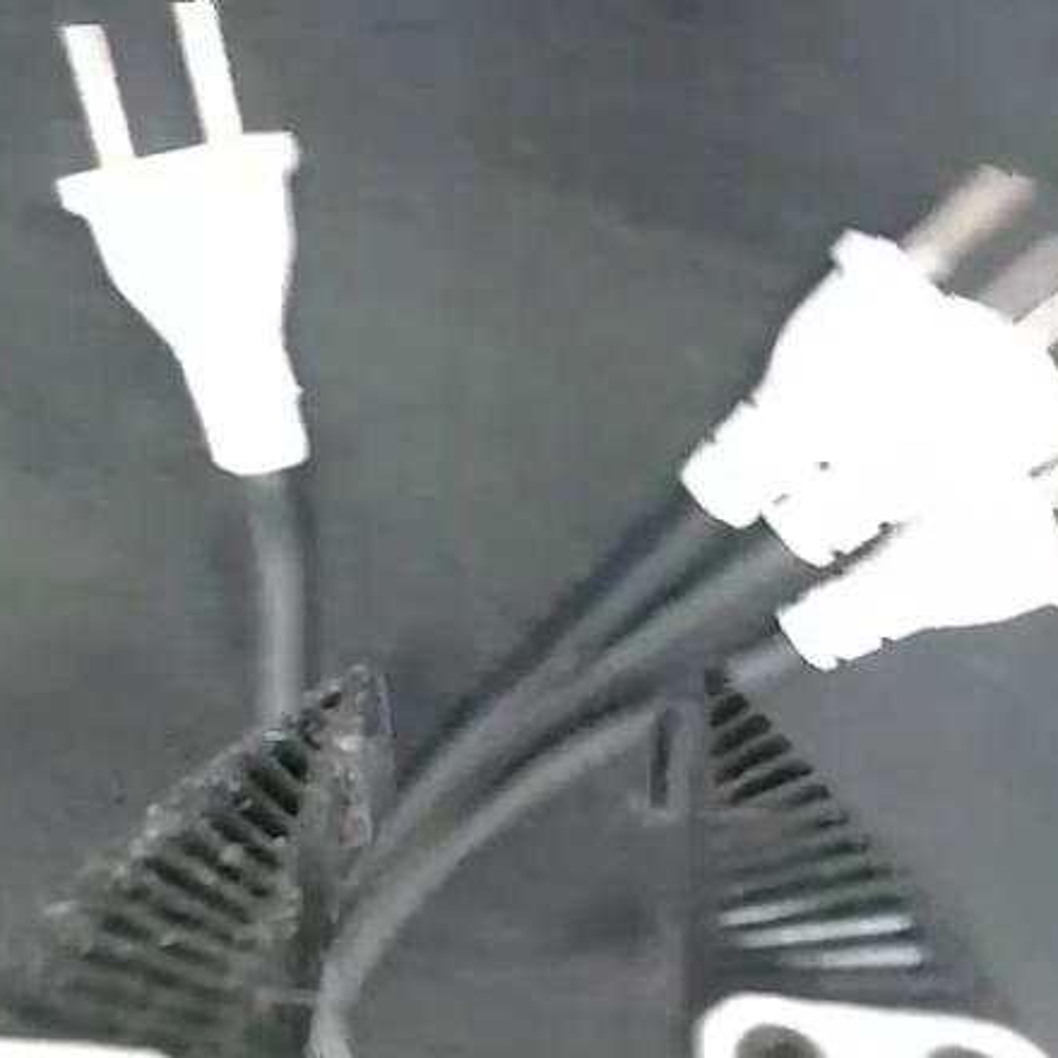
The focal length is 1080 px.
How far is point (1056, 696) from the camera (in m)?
0.189
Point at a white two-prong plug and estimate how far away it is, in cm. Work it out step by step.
Position in the image: (188, 222)
Endpoints: (96, 242), (291, 235)
Apparent span = sqrt((291 - 96)^2 + (242 - 235)^2) = 195 px
True span: about 2.3 cm
Distance from the camera = focal length * true span / apparent span = 1080 * 2.3 / 195 = 12.7 cm
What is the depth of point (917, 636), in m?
0.178
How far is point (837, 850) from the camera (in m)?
0.098
